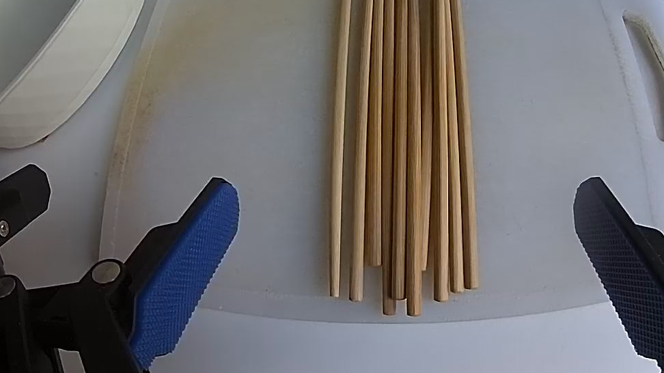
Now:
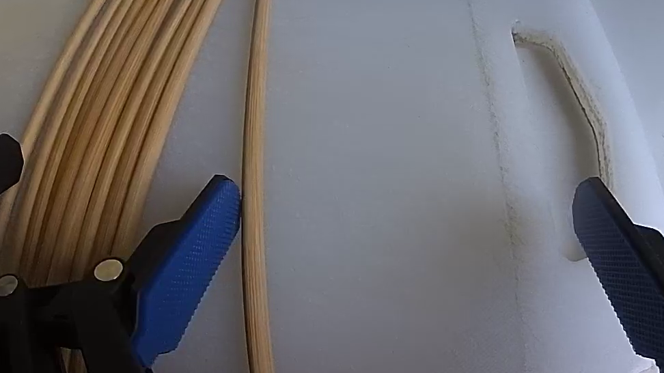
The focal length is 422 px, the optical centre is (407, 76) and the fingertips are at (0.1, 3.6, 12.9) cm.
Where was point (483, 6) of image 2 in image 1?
out of view
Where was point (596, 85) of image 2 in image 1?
out of view
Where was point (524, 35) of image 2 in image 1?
[629, 18]
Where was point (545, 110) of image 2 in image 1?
[643, 63]
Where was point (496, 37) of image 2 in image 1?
[614, 20]
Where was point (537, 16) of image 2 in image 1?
[633, 3]
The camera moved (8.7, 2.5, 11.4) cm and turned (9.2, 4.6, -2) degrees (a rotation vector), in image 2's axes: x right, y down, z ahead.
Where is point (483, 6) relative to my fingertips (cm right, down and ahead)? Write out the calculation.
Same point in image 1: out of view, so can't triangulate
Depth ≈ 17.8 cm
Right of the camera = (x − centre x) × depth ÷ focal length = (483 − 407) × 17.8 ÷ 422 = 3.2 cm
Down from the camera = (y − centre y) × depth ÷ focal length = (6 − 76) × 17.8 ÷ 422 = -3.0 cm
Offset = (right, down, depth) − fingertips = (3.2, -3.0, 17.8) − (0.1, 3.6, 12.9) = (3.1, -6.6, 4.9) cm
If I closed now, would that point be between the fingertips? no
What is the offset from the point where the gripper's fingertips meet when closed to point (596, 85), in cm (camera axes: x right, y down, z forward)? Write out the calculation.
Same point in image 1: out of view, so can't triangulate
Depth ≈ 15.7 cm
Right of the camera ≈ 7.6 cm
Down from the camera ≈ 0.4 cm
Offset = (right, down, depth) − fingertips = (7.6, 0.4, 15.7) − (0.1, 3.6, 12.9) = (7.5, -3.2, 2.8) cm
If I closed now, would that point be between the fingertips? no
